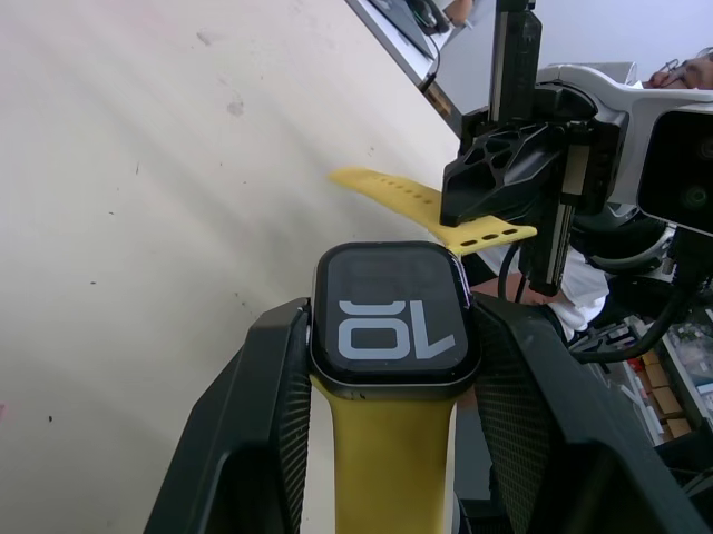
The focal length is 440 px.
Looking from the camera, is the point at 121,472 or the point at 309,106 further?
the point at 309,106

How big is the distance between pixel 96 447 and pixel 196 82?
0.614ft

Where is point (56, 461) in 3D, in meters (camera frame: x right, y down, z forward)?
(-0.073, 0.049, 0.108)

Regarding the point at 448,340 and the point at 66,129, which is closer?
the point at 448,340

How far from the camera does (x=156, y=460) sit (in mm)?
124

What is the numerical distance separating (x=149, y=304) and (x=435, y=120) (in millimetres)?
479

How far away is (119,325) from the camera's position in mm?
136

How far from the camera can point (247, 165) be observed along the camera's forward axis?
22.7 cm

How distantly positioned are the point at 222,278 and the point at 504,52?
0.135 m

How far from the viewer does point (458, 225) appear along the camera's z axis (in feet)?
0.408

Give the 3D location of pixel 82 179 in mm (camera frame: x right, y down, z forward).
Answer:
(-95, -30, 153)

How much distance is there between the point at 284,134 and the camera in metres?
0.269

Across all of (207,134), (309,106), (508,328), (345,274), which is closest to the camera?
(508,328)

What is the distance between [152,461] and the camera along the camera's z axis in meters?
0.123

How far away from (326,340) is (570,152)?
5.07 inches

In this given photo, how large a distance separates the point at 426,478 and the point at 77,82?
191 millimetres

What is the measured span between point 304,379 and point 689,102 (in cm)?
17.2

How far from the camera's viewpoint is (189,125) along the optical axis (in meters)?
0.209

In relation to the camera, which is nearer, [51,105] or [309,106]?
[51,105]

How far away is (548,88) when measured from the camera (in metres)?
0.160

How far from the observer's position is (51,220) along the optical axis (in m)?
0.138

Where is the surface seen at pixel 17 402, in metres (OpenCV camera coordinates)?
(-0.083, 0.035, 0.108)

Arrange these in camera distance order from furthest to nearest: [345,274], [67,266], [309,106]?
[309,106] > [67,266] > [345,274]
